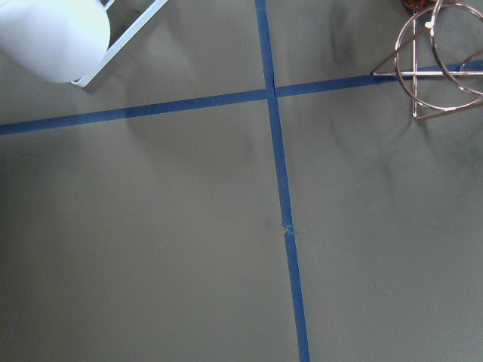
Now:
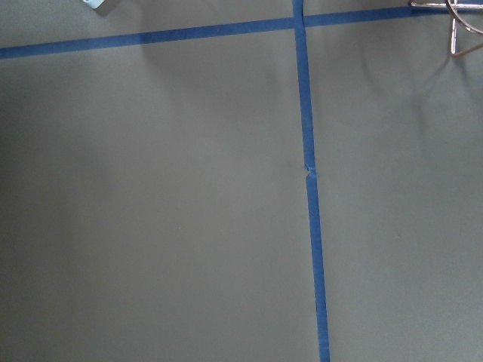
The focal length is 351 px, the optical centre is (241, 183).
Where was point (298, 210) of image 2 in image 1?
[278, 266]
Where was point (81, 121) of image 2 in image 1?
[73, 190]
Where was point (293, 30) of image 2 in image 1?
[266, 100]
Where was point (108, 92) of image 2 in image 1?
[97, 162]
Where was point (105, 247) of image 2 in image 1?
[98, 307]
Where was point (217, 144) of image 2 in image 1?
[200, 207]
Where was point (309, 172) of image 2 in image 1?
[286, 229]
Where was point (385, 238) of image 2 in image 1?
[361, 289]
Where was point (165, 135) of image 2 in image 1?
[151, 200]
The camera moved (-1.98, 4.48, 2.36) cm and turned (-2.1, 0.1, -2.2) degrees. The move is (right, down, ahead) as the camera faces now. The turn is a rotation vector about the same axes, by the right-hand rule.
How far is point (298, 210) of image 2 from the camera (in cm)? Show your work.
Match in image 1: (278, 266)
Lens distortion: small
Corrected for the turn = (278, 266) rotated by (2.1, -0.1, 2.2) degrees = (274, 254)
Parallax in y = 254 − 210 = 44 px
Pixels from centre = 254 − 183 = 71 px
Depth = (focal length × move down − pixels from centre × move ahead) ÷ parallax = (351 × 4.48 − 71 × 2.36) ÷ 44 = (1572.48 − 167.56) ÷ 44 = 1404.92 ÷ 44 = 31.9 cm
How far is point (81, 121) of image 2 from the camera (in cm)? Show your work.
Match in image 1: (73, 190)
Lens distortion: small
Corrected for the turn = (73, 190) rotated by (2.1, -0.1, 2.2) degrees = (72, 171)
Parallax in y = 171 − 121 = 50 px
Pixels from centre = 171 − 183 = -12 px
Depth = (focal length × move down − pixels from centre × move ahead) ÷ parallax = (351 × 4.48 − (-12) × 2.36) ÷ 50 = (1572.48 − (-28.32)) ÷ 50 = 1600.8 ÷ 50 = 32.0 cm
